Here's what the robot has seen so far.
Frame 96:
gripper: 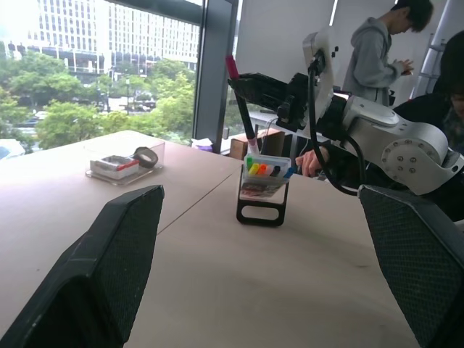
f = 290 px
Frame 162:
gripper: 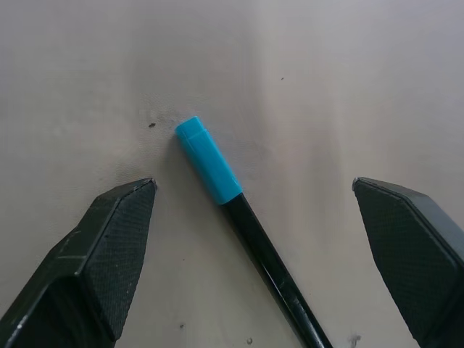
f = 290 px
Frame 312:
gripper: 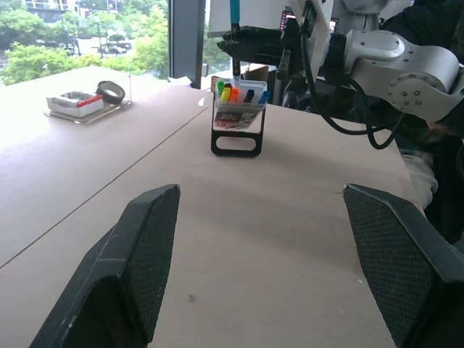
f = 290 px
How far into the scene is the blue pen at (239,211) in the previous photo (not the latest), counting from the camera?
112 mm.
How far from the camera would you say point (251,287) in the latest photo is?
241 mm.
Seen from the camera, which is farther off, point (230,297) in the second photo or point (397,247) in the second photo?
Point (230,297) in the second photo.
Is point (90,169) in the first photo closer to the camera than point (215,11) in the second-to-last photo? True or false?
False.
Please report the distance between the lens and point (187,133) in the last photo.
485 mm.
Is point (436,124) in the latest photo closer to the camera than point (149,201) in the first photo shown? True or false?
False.
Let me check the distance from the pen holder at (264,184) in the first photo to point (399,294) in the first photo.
358 mm.
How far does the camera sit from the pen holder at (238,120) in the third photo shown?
403 mm.
